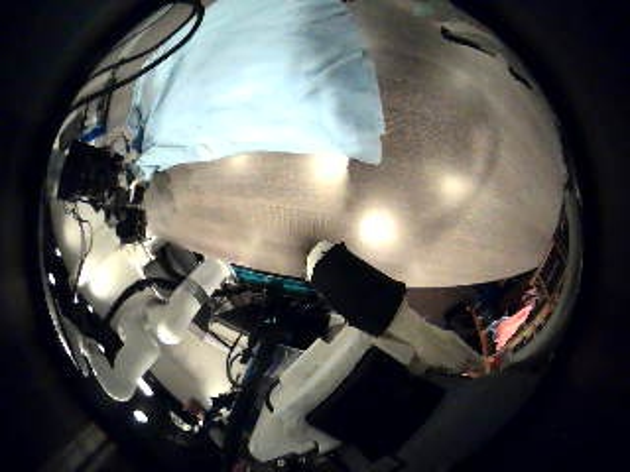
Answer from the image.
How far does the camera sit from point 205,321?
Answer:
53.0 in.
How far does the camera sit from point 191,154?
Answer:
7.3 in.
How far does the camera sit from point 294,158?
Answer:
6.3 in.
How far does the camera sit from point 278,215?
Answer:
8.1 in.
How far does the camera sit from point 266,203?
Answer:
7.9 in.
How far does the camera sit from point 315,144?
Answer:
5.7 in.
